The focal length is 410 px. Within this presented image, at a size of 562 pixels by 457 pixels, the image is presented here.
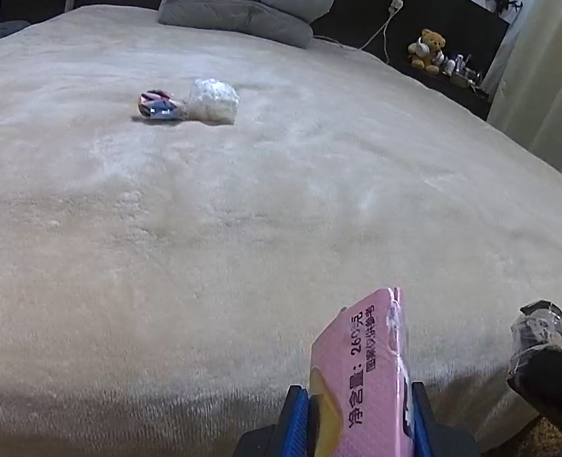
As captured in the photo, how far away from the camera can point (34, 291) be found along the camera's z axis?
193 mm

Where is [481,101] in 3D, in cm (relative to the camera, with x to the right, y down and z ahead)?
(110.2, -77.4, 206.9)

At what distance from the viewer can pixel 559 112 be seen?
161.9 centimetres

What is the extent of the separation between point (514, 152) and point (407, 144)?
46.7cm

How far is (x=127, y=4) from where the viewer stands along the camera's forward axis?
5.544 feet

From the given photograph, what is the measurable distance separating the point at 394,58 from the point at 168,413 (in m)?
2.319

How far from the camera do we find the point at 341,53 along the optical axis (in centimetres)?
169.1

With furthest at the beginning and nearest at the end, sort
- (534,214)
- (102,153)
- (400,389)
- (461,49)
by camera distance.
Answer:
(461,49) → (534,214) → (102,153) → (400,389)

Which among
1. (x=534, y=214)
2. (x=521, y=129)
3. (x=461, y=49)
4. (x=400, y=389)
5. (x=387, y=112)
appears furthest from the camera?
(x=461, y=49)

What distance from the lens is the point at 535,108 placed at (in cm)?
179.1

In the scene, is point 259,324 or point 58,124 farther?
point 58,124

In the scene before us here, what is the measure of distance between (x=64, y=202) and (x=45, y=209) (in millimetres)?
14

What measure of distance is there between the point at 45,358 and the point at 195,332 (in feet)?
0.275

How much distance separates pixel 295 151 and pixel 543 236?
0.318 metres

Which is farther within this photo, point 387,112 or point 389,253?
point 387,112

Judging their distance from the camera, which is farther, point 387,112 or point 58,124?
point 387,112

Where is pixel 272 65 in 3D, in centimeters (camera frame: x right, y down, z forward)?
(-3.1, -37.0, 87.7)

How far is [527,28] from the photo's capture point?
5.861 feet

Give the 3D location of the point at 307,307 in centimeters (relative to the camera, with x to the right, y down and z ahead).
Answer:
(1.6, 4.9, 24.8)

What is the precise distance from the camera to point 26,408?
0.162 m

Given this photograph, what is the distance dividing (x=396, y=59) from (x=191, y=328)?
228.6cm

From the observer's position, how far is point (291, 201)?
1.059ft

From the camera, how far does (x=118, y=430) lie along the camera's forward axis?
7.18 inches
